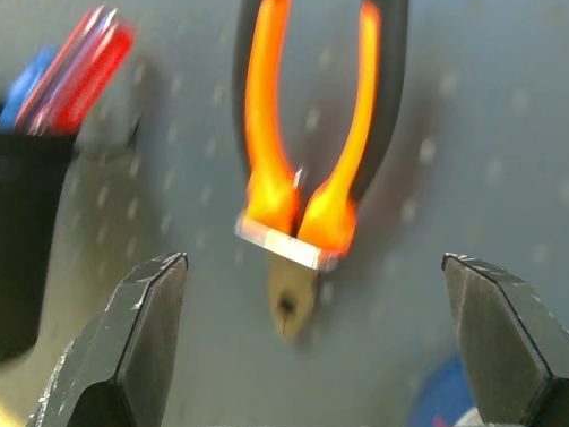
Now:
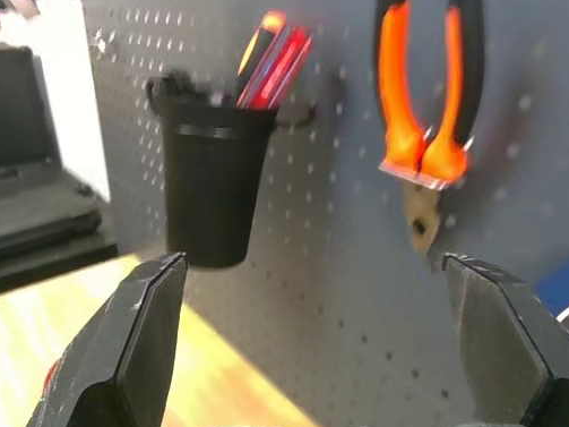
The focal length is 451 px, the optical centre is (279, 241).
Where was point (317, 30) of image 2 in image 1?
[139, 23]
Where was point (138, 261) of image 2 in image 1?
out of view
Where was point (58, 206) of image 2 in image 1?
out of view
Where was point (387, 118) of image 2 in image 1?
[251, 157]
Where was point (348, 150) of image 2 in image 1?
[186, 192]
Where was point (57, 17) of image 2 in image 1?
out of view
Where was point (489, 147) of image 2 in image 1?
[375, 209]
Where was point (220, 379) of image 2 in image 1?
out of view
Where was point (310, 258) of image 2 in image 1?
hidden
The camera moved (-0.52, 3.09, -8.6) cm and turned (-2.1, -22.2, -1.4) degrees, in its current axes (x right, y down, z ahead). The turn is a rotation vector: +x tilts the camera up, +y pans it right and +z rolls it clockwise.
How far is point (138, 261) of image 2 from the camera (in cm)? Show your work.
Match in image 1: out of view, so can't triangulate
Estimated depth ≈ 71.7 cm
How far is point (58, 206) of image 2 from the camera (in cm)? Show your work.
Match in image 1: out of view, so can't triangulate
Estimated depth ≈ 102.9 cm
